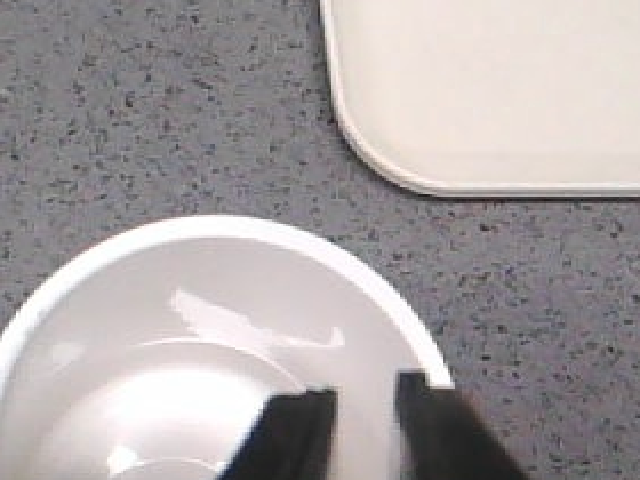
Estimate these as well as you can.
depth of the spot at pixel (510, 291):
34.2 centimeters
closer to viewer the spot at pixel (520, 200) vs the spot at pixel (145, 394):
the spot at pixel (145, 394)
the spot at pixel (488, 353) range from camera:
33.2 centimeters
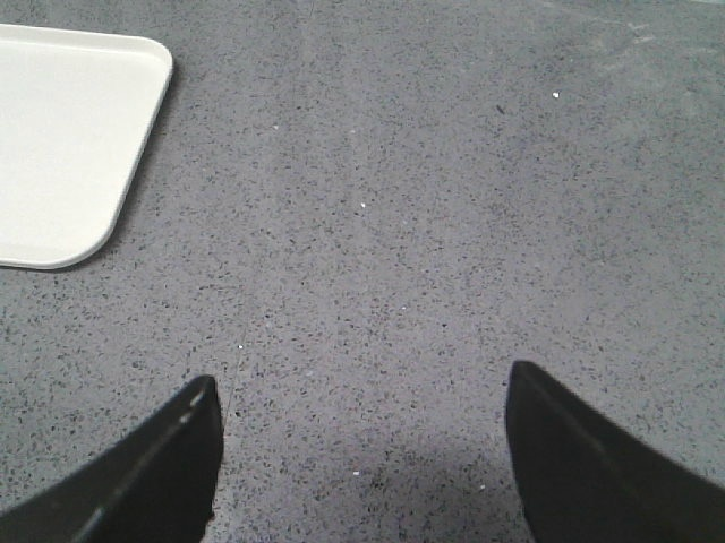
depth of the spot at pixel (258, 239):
36.7 centimeters
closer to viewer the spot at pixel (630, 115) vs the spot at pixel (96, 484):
the spot at pixel (96, 484)
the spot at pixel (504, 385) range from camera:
32.2 centimeters
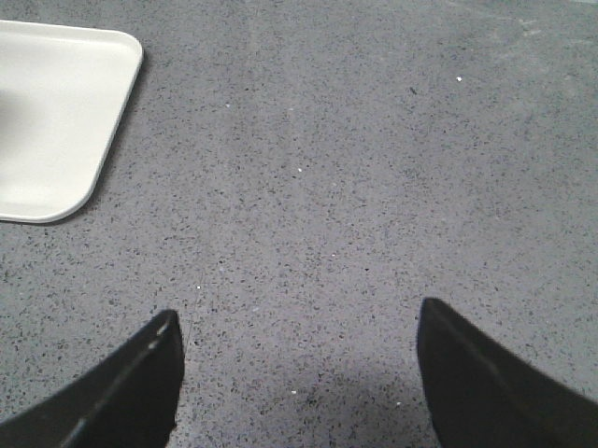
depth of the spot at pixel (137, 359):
8.8 centimeters
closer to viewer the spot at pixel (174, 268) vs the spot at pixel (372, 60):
the spot at pixel (174, 268)
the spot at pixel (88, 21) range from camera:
47.7 centimeters
